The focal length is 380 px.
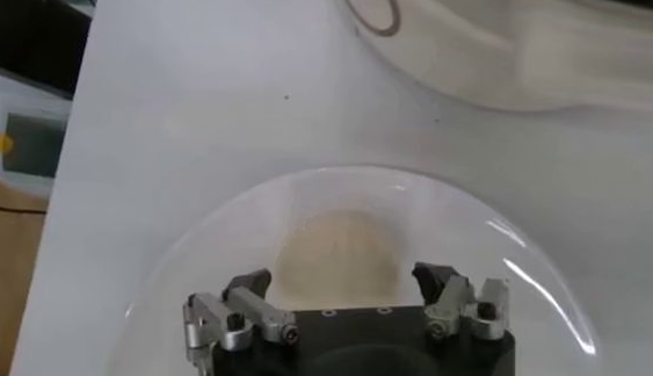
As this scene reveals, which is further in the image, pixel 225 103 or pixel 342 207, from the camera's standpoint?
pixel 225 103

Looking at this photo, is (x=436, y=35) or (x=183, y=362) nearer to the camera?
(x=436, y=35)

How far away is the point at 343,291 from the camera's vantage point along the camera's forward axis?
0.25 m

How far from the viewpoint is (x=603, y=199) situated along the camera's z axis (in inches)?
10.96

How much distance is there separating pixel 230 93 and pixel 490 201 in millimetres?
205

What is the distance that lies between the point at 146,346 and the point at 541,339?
0.26 m

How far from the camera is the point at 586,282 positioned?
0.886 ft

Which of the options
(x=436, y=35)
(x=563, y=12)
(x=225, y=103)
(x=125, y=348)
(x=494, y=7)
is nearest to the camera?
(x=563, y=12)

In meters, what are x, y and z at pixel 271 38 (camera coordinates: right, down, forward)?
(-0.041, -0.112, 0.287)

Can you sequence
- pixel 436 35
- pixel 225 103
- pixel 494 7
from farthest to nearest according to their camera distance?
pixel 225 103 → pixel 436 35 → pixel 494 7

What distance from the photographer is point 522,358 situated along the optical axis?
254 millimetres

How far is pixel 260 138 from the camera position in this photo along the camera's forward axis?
27.7 cm

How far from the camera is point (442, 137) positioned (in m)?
0.28

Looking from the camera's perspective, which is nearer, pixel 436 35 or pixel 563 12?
pixel 563 12

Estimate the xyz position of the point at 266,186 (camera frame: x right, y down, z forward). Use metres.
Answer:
(-0.040, -0.001, 0.250)

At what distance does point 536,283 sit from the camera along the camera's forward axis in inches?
9.99

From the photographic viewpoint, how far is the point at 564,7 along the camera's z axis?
14.6 cm

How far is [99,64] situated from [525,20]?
11.10 inches

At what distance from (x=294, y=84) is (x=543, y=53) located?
171 millimetres

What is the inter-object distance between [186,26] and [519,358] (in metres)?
0.34

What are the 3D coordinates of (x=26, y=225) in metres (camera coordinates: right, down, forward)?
(-0.767, 0.096, 0.958)

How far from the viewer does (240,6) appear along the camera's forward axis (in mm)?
290

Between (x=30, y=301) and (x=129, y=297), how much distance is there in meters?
0.07
